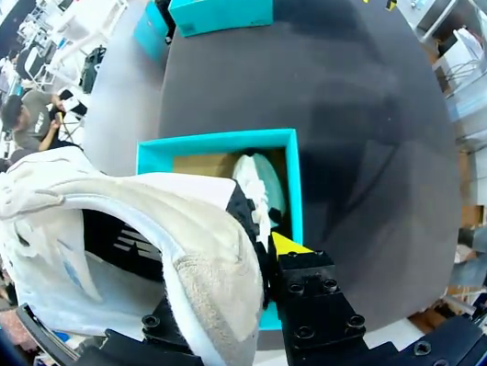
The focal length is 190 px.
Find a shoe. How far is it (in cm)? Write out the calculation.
Pixel: (254, 173)
Edge pixels: (246, 155), (275, 226)
Size in pixels = √((275 - 246)² + (226 - 155)²) = 77 px
Physical size ≈ 15.0 cm
Depth = focal length × physical size / size in pixels = 190 × 15.0 / 77 = 37.0 cm
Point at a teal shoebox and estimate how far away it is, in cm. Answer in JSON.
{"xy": [217, 159], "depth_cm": 45.4}
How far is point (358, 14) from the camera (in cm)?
51.2
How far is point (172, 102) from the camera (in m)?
0.497
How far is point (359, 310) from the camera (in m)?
0.365
